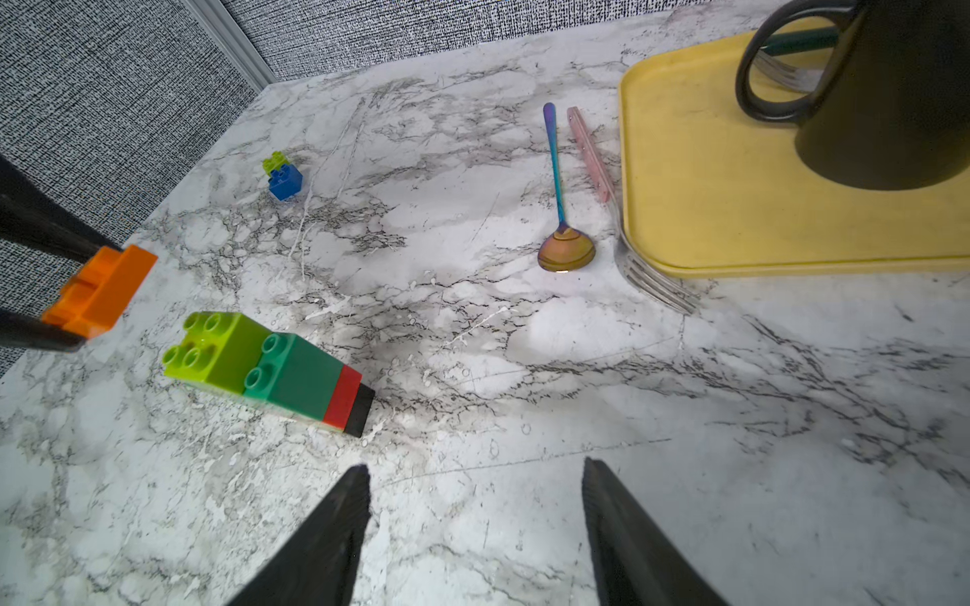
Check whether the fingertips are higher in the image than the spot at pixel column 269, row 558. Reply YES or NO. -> YES
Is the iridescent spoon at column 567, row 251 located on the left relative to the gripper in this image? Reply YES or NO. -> NO
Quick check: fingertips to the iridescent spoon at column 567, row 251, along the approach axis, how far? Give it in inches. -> 6.4
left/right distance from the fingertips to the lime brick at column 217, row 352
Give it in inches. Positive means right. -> -4.6
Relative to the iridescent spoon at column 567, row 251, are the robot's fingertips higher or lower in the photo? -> lower
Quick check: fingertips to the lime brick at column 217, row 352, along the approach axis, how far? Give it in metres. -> 0.062
